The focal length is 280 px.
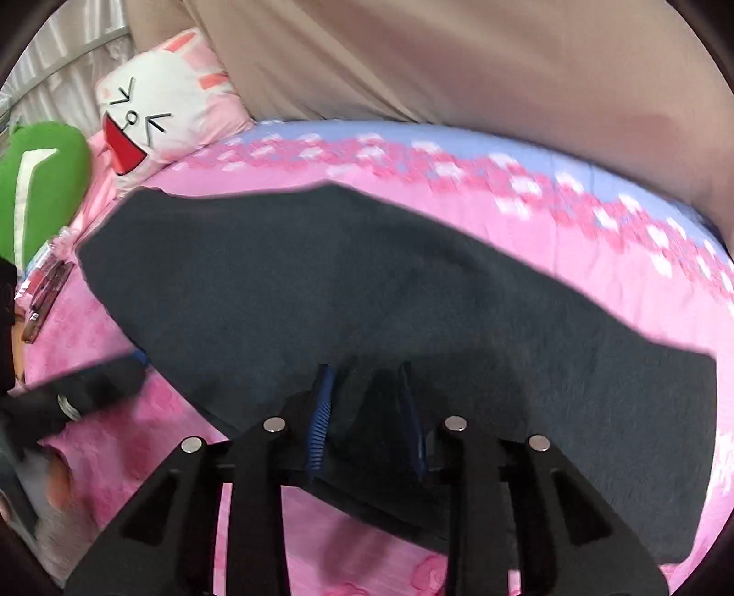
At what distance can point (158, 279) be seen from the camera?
0.676 ft

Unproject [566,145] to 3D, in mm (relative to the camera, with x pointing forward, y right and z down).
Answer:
(282, 286, -222)

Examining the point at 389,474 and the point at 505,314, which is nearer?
the point at 389,474

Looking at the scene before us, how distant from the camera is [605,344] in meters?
0.14

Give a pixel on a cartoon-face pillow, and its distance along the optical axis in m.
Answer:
(161,106), 0.359 m

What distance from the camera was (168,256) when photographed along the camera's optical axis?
0.23 metres

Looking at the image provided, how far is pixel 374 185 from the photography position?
0.28m

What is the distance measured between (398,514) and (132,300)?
10.60 inches

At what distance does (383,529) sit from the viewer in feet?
0.32

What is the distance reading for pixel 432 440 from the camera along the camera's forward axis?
73 mm

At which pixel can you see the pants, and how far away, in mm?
(367, 284), 185 mm

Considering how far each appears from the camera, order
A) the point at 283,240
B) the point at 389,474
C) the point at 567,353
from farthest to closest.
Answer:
1. the point at 283,240
2. the point at 567,353
3. the point at 389,474

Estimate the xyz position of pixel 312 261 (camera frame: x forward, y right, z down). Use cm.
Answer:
(20.2, -3.9, -2.8)

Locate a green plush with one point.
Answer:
(41, 184)

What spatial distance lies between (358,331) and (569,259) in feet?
0.61

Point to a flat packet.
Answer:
[46,294]

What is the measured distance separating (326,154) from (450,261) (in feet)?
0.84

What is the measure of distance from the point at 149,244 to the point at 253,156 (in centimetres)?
23.1

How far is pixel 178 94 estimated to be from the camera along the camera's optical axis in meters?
0.37

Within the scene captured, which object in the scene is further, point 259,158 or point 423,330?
point 259,158

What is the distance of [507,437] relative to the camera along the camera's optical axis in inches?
4.53
